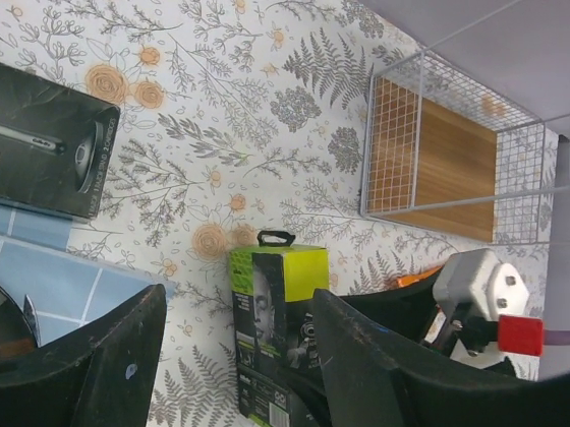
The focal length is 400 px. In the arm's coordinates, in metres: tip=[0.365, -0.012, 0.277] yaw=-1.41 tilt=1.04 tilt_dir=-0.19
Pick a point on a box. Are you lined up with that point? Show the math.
Box: pixel (17, 139)
Going straight down, the gripper lands at: (101, 282)
Error right in the image ≈ -0.073 m
Error up in the image ≈ 0.106 m
Image right, in the arm's axes = (cos(yaw), sin(yaw)) = (cos(-1.41), sin(-1.41)) = (0.160, -0.987)
Image up, in the arm's axes = (-sin(yaw), cos(yaw)) = (0.987, 0.160)
Move = error right * image right + error up * image up = -0.073 * (0.160, -0.987) + 0.106 * (0.987, 0.160) = (0.093, 0.089) m
New position = tip + move = (0.365, -0.012) + (0.093, 0.089) = (0.458, 0.077) m
Length of the move = sqrt(0.093^2 + 0.089^2) = 0.129 m
Lined up (within 0.02 m)? 0.129 >= 0.02, so no
